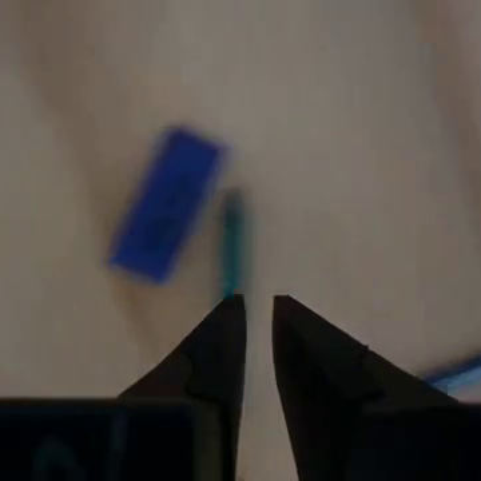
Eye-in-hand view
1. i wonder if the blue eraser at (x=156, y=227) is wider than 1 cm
yes
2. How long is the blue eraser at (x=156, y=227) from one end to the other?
4.8 cm
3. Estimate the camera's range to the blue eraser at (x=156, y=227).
14.1 cm
